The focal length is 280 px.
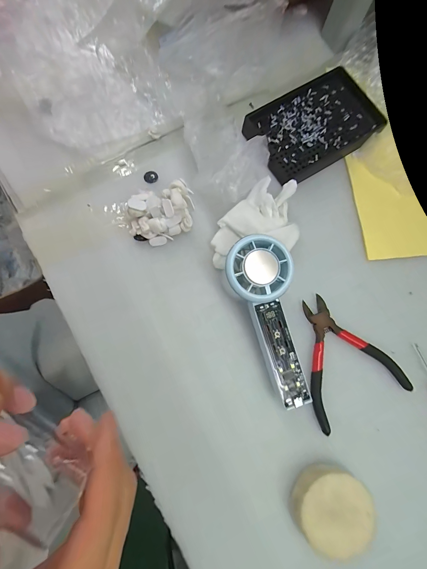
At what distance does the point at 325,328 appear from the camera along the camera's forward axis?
0.283 metres

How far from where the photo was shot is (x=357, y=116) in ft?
1.057

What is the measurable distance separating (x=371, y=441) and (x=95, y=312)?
29.5 centimetres

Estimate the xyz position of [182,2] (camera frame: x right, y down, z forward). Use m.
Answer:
(-0.033, -0.294, 0.294)

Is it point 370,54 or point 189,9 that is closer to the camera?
point 189,9

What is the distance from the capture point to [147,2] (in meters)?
0.301

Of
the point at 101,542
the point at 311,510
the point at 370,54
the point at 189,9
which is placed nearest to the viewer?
the point at 101,542

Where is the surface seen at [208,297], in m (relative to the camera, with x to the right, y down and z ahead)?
(-0.005, 0.014, 0.294)

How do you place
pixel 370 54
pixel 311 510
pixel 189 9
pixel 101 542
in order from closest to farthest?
pixel 101 542 → pixel 311 510 → pixel 189 9 → pixel 370 54

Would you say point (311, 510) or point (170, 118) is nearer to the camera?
point (311, 510)

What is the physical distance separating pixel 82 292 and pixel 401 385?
327mm

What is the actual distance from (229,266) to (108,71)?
0.271 meters

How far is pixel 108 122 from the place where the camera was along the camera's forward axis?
12.30 inches

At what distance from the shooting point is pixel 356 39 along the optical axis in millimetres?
338

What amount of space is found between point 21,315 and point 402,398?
459mm

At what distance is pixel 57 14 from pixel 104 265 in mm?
295

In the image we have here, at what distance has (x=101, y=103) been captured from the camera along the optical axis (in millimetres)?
308

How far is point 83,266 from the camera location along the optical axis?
0.282 metres

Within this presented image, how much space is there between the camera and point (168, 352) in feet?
0.933

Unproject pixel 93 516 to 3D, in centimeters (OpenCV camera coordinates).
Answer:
(-5.7, 10.9, 13.3)

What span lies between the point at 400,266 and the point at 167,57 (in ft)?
1.120

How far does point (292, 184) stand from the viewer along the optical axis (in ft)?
0.944

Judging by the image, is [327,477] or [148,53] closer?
[327,477]
